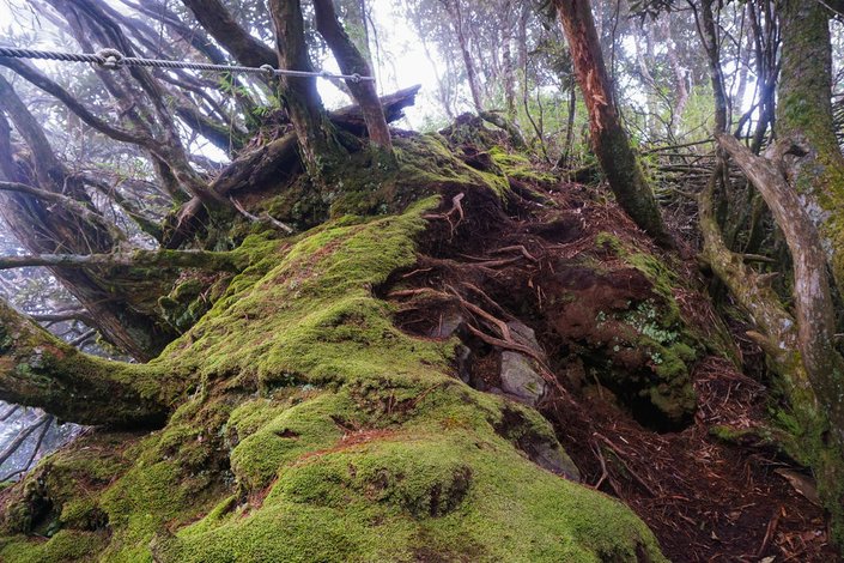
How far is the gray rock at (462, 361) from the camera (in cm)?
296.7
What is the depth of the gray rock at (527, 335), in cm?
369.5
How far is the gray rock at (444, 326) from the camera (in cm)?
322.9
